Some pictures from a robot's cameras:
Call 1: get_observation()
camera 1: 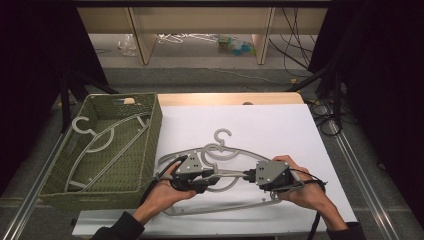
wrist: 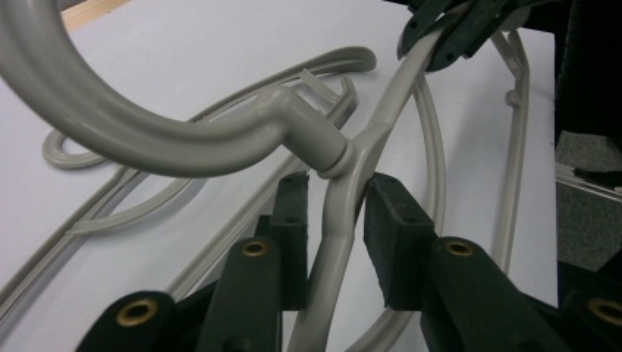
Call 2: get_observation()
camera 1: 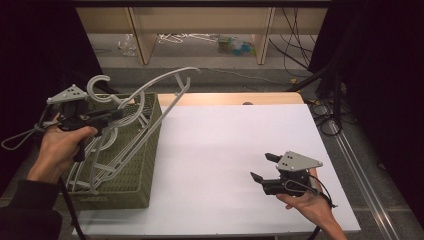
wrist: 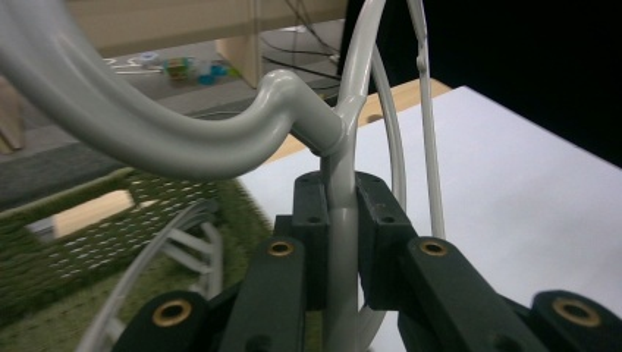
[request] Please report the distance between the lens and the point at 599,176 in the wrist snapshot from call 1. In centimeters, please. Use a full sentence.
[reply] As far as I can tell, the point at 599,176 in the wrist snapshot from call 1 is 111.2 centimetres from the camera.
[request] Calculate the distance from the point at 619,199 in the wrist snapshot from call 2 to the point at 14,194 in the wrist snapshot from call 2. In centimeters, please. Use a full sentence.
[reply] The estimated distance from the point at 14,194 in the wrist snapshot from call 2 to the point at 619,199 in the wrist snapshot from call 2 is 189.2 centimetres.
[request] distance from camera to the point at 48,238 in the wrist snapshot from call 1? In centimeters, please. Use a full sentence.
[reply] The scene depth at the point at 48,238 in the wrist snapshot from call 1 is 18.9 centimetres.
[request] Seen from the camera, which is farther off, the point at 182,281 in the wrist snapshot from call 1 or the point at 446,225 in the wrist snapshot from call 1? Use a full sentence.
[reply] Between the point at 446,225 in the wrist snapshot from call 1 and the point at 182,281 in the wrist snapshot from call 1, the one that lies farther from the camera is the point at 446,225 in the wrist snapshot from call 1.
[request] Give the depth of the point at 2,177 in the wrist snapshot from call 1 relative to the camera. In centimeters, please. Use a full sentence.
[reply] In camera coordinates, the point at 2,177 in the wrist snapshot from call 1 has a depth of 22.8 centimetres.
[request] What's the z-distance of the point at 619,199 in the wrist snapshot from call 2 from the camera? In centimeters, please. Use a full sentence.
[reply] The point at 619,199 in the wrist snapshot from call 2 lies at roughly 49.0 centimetres from the camera.
